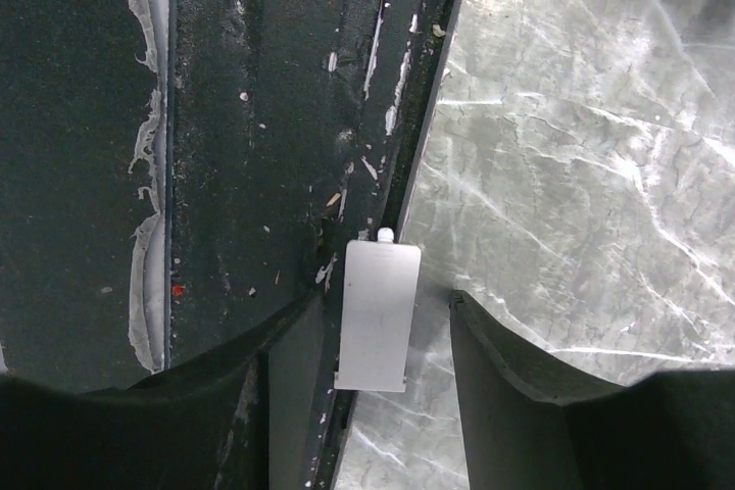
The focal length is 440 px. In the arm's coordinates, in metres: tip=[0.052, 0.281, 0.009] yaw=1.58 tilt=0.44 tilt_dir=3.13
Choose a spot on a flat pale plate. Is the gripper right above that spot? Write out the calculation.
Flat pale plate: at (375, 337)
Spot straight below the gripper: (383, 296)
Error right in the image ≈ -0.003 m
Error up in the image ≈ -0.017 m
Image right, in the arm's axes = (cos(yaw), sin(yaw)) = (cos(1.58), sin(1.58)) = (-0.009, 1.000)
Image up, in the arm's axes = (-sin(yaw), cos(yaw)) = (-1.000, -0.009)
Move = error right × image right + error up × image up = -0.003 × (-0.009, 1.000) + (-0.017) × (-1.000, -0.009) = (0.017, -0.003) m
Target = tip + move = (0.052, 0.281) + (0.017, -0.003) = (0.069, 0.278) m
Distance to move = √(0.017² + (-0.003)²) = 0.017 m
Lined up (within 0.02 m)? 0.017 < 0.02, so yes
